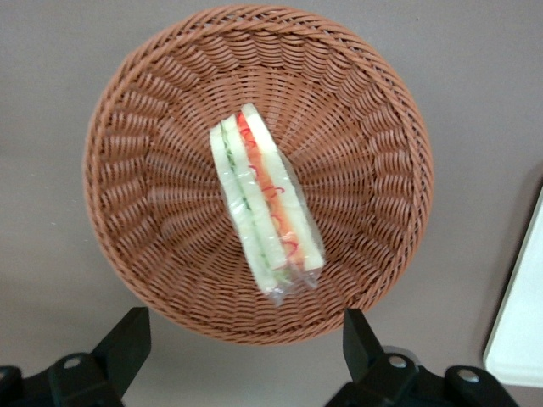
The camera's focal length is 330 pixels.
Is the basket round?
Yes, it's round.
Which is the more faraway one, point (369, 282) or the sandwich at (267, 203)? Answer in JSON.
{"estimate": "point (369, 282)"}
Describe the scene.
A round brown woven basket sits on a plain grey surface with a wrapped sandwich inside it. Two black gripper fingers reach in from the bottom edge, and part of a white object shows at the right.
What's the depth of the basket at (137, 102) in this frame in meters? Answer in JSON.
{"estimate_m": 0.269}
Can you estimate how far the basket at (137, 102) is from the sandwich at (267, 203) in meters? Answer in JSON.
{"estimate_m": 0.141}
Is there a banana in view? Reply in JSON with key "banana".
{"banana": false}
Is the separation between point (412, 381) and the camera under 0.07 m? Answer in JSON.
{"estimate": false}
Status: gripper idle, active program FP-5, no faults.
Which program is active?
The active program is FP-5.
